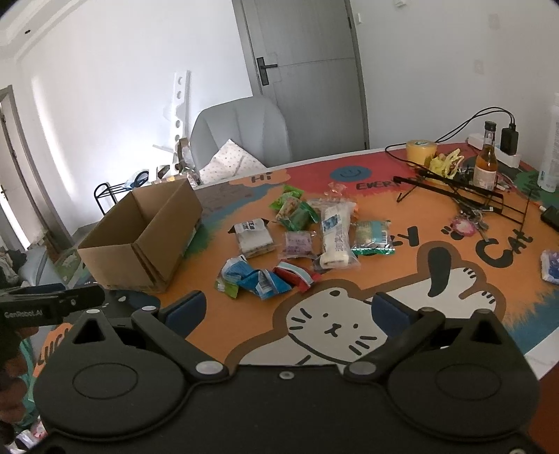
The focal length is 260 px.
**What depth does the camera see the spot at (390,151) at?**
~659 mm

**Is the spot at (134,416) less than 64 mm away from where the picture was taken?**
Yes

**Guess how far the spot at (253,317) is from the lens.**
~306 mm

